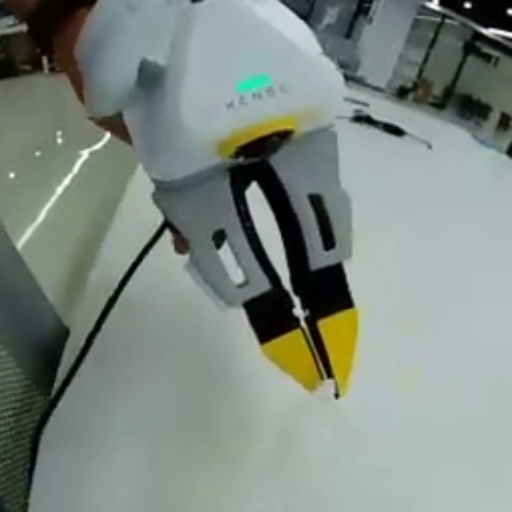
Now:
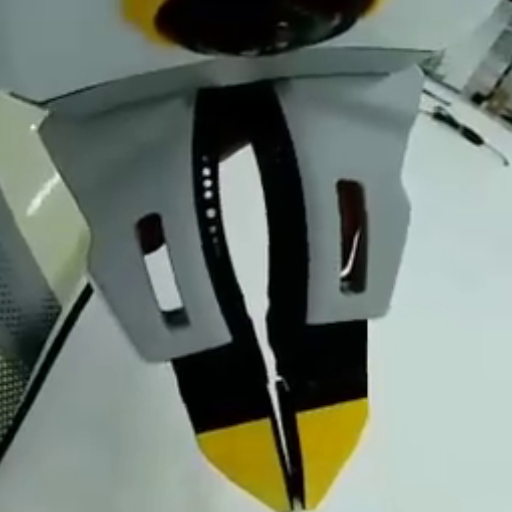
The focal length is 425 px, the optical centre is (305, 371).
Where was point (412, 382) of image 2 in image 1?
[371, 341]
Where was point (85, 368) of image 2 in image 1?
[104, 373]
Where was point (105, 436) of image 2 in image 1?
[130, 419]
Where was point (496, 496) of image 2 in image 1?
[466, 419]
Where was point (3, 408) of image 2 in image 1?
[39, 422]
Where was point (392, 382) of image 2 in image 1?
hidden
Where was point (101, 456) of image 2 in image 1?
[130, 434]
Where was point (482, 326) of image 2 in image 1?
[427, 289]
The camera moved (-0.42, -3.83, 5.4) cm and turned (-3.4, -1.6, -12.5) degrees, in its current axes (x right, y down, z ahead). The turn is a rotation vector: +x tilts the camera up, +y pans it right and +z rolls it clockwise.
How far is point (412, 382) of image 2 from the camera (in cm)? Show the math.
Match in image 1: (371, 341)
Lens distortion: small
Without the rotation = (371, 341) rotated by (3.4, 1.6, 12.5) degrees = (391, 332)
Disparity in y = 332 - 382 = -50 px
Pixels from centre = 332 - 371 = -39 px
Depth = (focal length * move down - pixels from centre * move ahead) / disparity = (425 * (-3.83) - (-39) * 5.4) / (-50) = (-1627.75 - (-210.6)) / (-50) = -1417.15 / (-50) = 28.3 cm
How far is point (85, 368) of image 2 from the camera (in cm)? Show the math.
Match in image 1: (104, 373)
Lens distortion: too large to triangulate
Depth ≈ 19.5 cm
